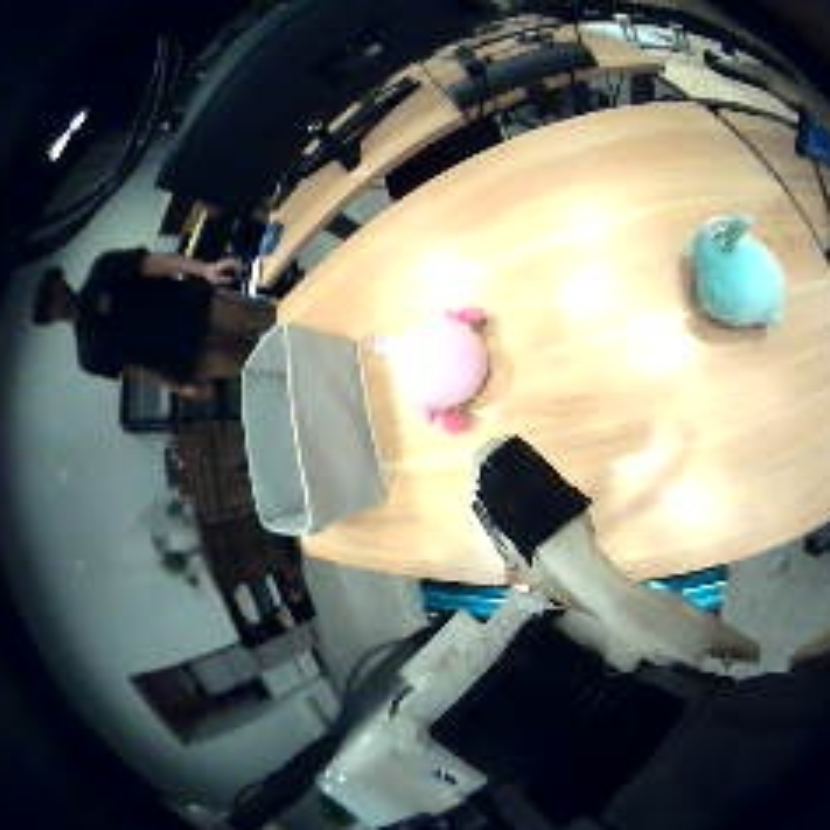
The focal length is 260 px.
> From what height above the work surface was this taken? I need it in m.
0.346
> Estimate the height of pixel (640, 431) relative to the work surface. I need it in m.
0.000
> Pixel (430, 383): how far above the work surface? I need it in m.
0.086
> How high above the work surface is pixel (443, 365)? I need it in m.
0.085
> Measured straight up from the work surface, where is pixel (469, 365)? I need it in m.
0.062
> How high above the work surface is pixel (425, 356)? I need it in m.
0.094
